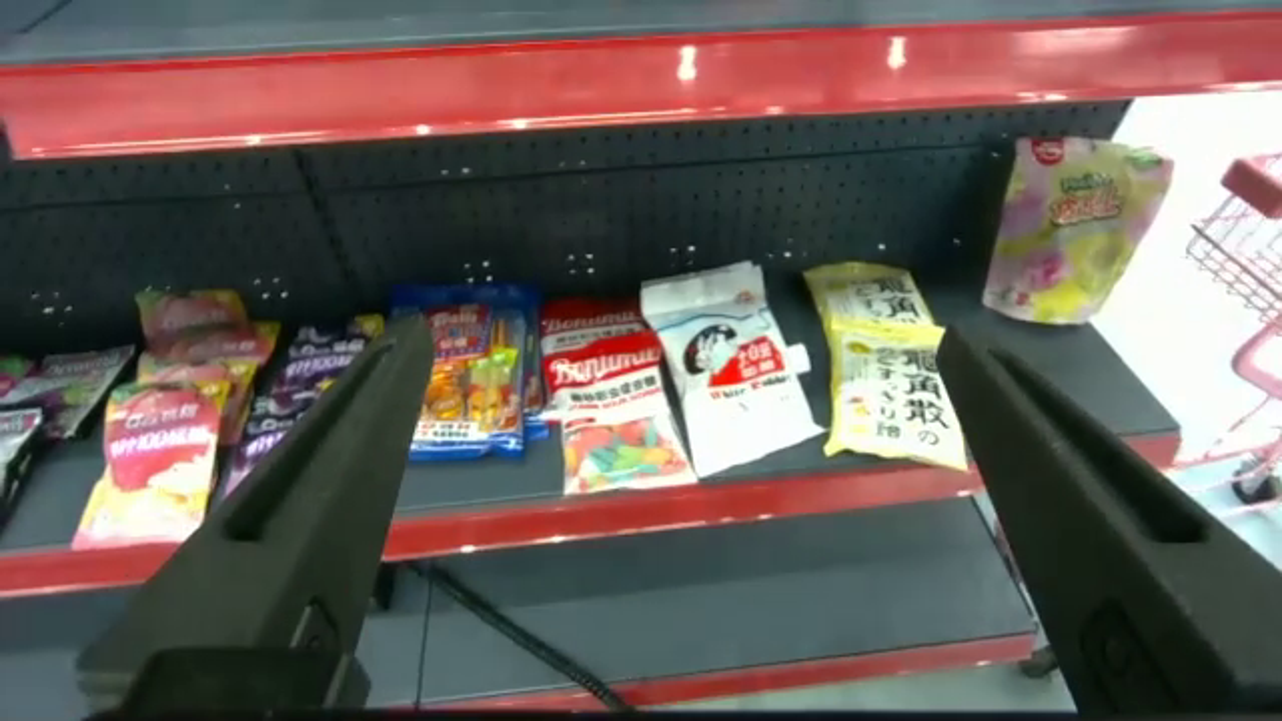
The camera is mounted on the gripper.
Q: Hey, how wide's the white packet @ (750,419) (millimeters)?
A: 124 mm.
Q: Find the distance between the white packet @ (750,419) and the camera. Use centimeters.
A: 65.0 cm.
